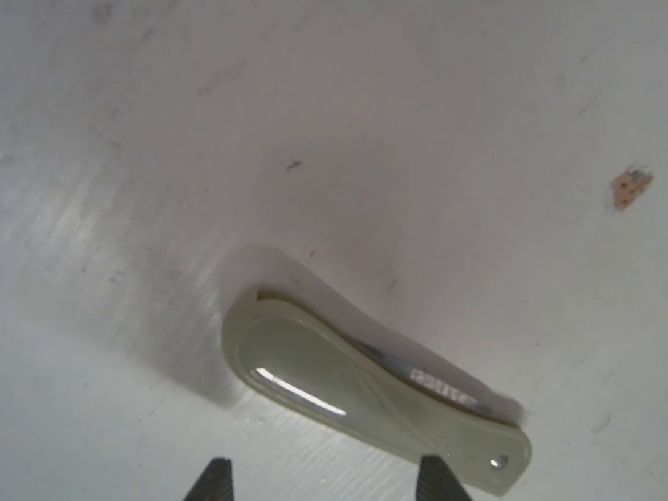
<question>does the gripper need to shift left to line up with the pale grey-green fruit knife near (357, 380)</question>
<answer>nope</answer>
